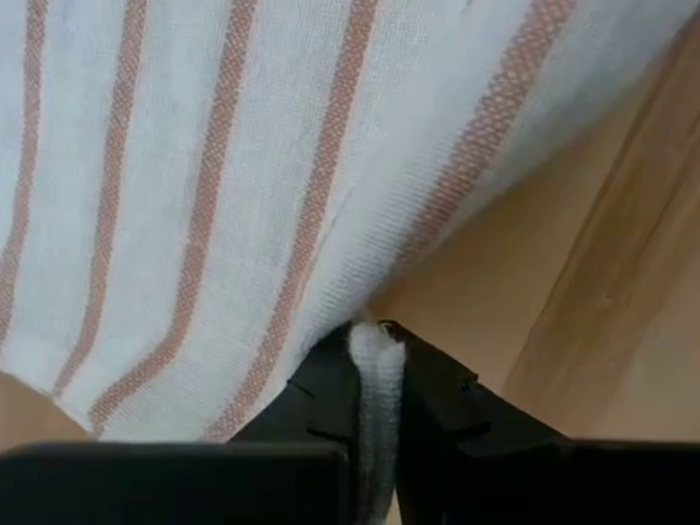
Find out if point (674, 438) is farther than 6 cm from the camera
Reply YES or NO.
YES
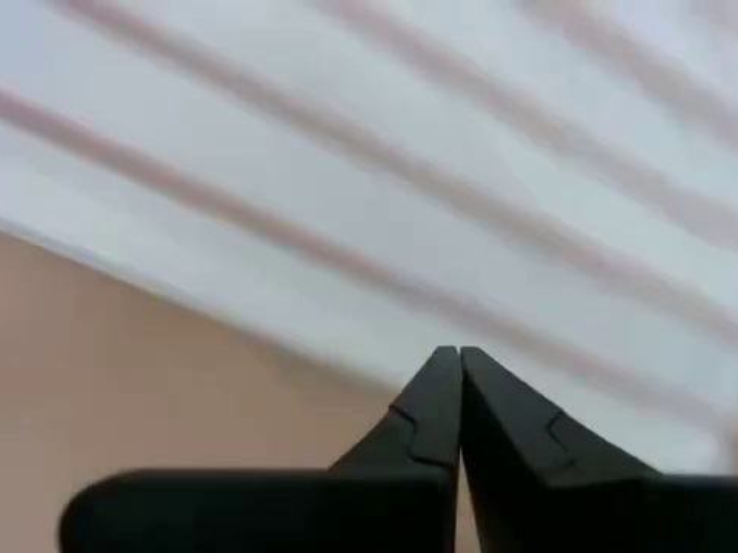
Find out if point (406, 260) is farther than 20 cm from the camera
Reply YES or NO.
NO
